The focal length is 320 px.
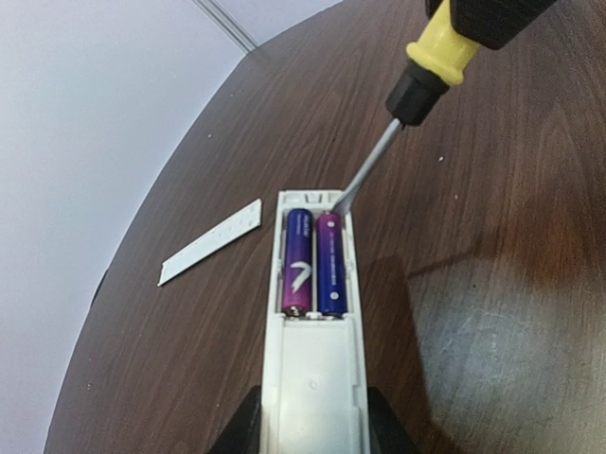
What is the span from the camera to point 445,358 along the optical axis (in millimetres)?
116

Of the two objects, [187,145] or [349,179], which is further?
[187,145]

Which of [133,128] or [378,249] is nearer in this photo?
[378,249]

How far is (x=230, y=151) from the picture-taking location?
374 millimetres

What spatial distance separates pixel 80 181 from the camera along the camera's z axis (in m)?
0.479

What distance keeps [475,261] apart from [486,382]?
53 millimetres

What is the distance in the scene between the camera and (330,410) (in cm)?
7.6

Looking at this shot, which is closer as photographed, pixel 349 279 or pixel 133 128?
pixel 349 279

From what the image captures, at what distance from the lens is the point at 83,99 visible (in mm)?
466

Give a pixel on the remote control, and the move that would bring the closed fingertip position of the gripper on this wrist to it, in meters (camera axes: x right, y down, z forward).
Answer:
(315, 363), offset (0.000, -0.017, -0.009)

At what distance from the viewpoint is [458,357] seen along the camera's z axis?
114mm

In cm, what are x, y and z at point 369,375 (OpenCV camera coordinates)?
(2.7, 6.3, 13.3)

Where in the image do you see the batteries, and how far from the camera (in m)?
(329, 263), 0.107 m

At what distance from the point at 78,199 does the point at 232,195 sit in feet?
1.296

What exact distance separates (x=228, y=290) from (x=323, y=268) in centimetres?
14.3

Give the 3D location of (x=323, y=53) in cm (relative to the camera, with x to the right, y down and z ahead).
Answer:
(1.6, -24.1, 37.1)

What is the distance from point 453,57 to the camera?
0.072 metres

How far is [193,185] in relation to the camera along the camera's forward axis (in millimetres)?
396

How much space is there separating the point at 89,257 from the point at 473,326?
0.616m
